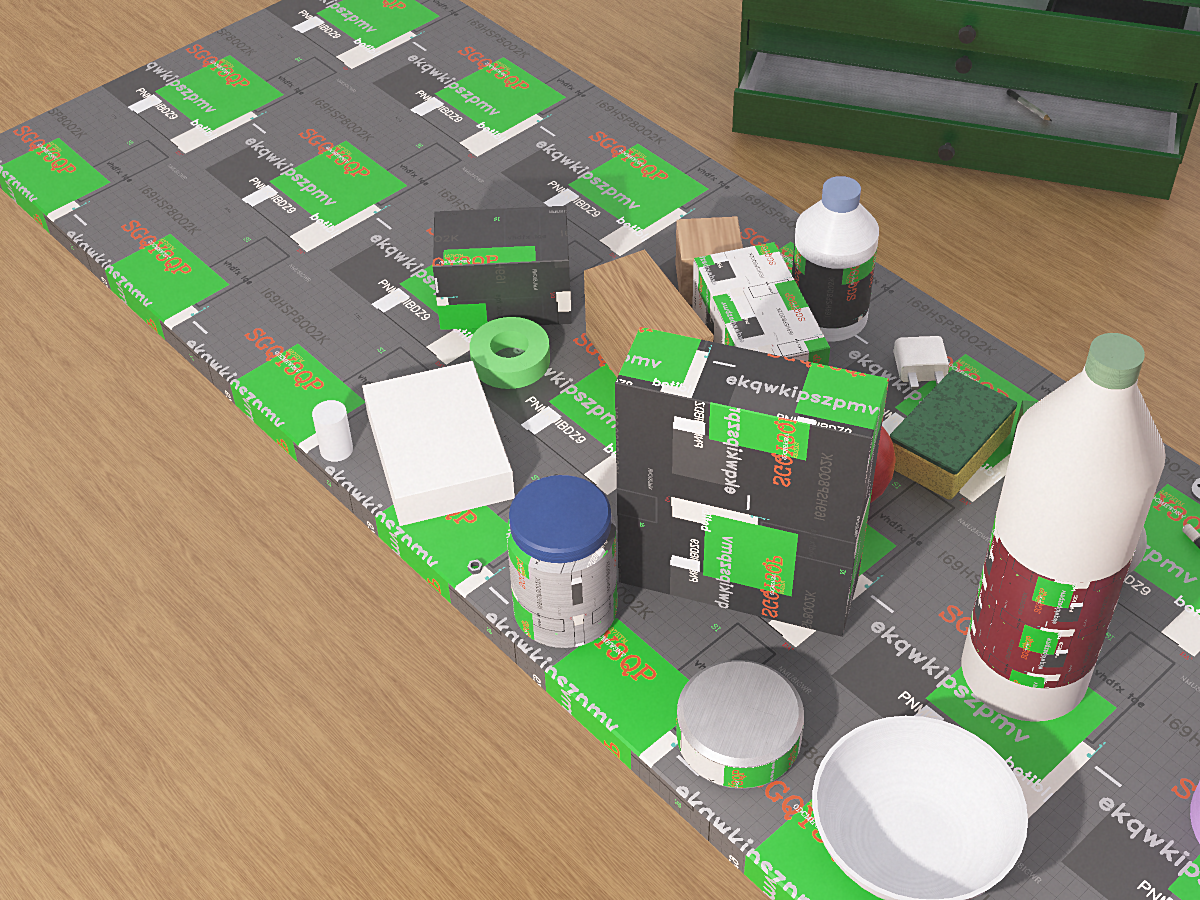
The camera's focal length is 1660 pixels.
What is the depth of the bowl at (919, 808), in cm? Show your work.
Physical span ≈ 13.3 cm
Endpoints: (813, 808), (1026, 808)
Span in pixels = 1026 − 813 = 213 px
Depth = focal length × physical span ÷ span in pixels = 1660 × 13.3 ÷ 213 = 103.7 cm
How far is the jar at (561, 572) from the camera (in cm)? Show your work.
Physical span ≈ 12.5 cm
Endpoints: (559, 475), (564, 647)
Span in pixels = √((564 − 559)² + (647 − 475)²) = 172 px
Depth = focal length × physical span ÷ span in pixels = 1660 × 12.5 ÷ 172 = 120.6 cm
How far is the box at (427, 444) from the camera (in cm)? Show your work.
Physical span ≈ 9.2 cm
Endpoints: (380, 456), (496, 427)
Span in pixels = √((496 − 380)² + (456 − 427)²) = 120 px
Depth = focal length × physical span ÷ span in pixels = 1660 × 9.2 ÷ 120 = 127.3 cm
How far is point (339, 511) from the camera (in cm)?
233.0
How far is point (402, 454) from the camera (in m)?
1.28
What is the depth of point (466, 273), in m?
1.37
